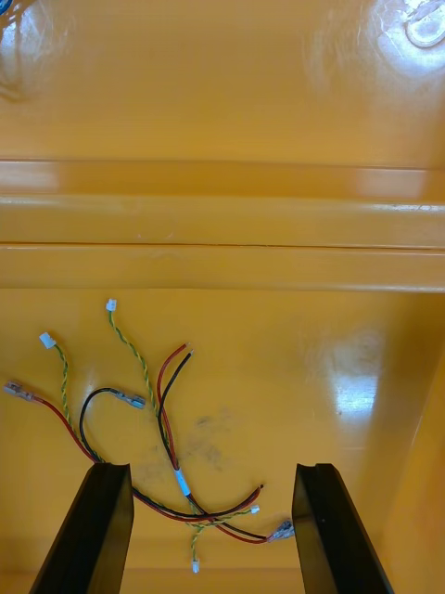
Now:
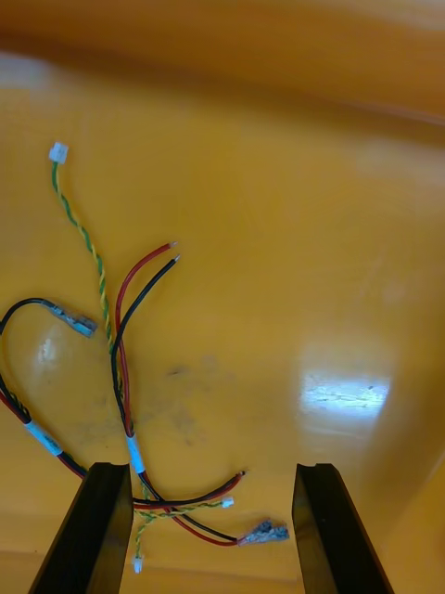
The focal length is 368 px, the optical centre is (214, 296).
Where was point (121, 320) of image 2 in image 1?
[162, 395]
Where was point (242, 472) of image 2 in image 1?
[260, 486]
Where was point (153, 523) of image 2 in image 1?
[202, 532]
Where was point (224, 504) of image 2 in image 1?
[253, 511]
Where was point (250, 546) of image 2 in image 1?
[278, 541]
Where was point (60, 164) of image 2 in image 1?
[113, 311]
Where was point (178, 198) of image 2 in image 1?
[187, 318]
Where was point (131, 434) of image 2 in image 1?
[177, 468]
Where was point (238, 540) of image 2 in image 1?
[267, 538]
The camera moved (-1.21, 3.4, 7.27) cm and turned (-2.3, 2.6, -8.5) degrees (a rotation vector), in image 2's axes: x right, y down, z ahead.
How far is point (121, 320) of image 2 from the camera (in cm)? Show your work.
In image 1: (162, 395)
Lens distortion: small
Corrected for the turn = (162, 395) rotated by (2.3, -2.6, 8.5) degrees = (132, 370)
Shift in y = 370 - 320 = 50 px
Pixels from centre = 370 - 296 = 74 px
Depth = (focal length * move down - pixels from centre * move ahead) / shift = (368 * 3.4 - 74 * 7.27) / 50 = (1251.2 - 537.98) / 50 = 713.22 / 50 = 14.3 cm
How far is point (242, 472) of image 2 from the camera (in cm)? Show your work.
In image 1: (260, 486)
Lens distortion: small
Corrected for the turn = (260, 486) rotated by (2.3, -2.6, 8.5) degrees = (216, 471)
Shift in x = 216 - 242 = -26 px
Pixels from centre = 216 - 214 = 2 px
Depth = (focal length * move right - pixels from centre * move ahead) / shift = (368 * (-1.21) - 2 * 7.27) / (-26) = (-445.28 - 14.54) / (-26) = -459.82 / (-26) = 17.7 cm
